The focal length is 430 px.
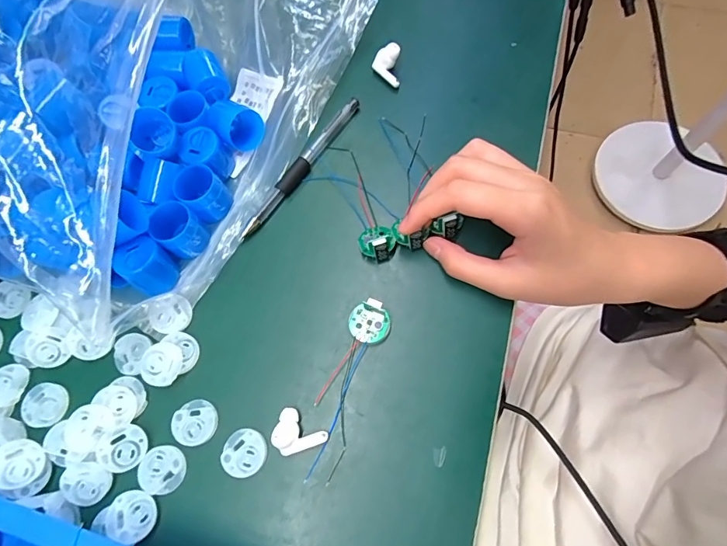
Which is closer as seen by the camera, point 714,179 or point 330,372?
point 330,372

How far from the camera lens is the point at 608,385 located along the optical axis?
38.7 cm

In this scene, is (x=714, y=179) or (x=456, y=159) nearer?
(x=456, y=159)

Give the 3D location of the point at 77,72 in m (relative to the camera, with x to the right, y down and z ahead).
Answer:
(-0.164, -0.114, 0.243)

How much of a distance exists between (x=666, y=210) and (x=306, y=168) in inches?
42.38

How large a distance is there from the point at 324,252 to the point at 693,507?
294 mm

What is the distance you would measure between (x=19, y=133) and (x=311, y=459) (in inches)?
9.64

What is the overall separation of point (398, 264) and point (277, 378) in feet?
0.350

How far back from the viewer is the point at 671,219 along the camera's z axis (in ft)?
3.429

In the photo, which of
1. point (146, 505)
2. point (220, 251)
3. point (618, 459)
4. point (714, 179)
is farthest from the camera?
point (714, 179)

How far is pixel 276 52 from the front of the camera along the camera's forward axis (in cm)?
29.4

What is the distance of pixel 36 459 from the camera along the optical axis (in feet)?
0.820

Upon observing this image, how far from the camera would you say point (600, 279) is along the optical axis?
0.821ft

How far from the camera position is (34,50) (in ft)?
0.778

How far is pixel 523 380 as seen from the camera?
46.5cm

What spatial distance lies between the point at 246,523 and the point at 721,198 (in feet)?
4.161

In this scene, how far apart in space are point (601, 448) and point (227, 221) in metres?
0.343

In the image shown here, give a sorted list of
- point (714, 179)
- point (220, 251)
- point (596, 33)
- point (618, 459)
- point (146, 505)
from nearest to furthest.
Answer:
point (146, 505) → point (220, 251) → point (618, 459) → point (714, 179) → point (596, 33)

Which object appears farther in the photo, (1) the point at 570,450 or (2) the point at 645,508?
(1) the point at 570,450

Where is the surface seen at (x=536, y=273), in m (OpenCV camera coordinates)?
(0.098, 0.000, 0.248)

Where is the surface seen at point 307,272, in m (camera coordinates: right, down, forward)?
(-0.038, 0.000, 0.289)

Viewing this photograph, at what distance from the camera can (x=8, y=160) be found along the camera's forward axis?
0.230 meters

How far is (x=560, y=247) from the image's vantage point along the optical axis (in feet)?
0.781
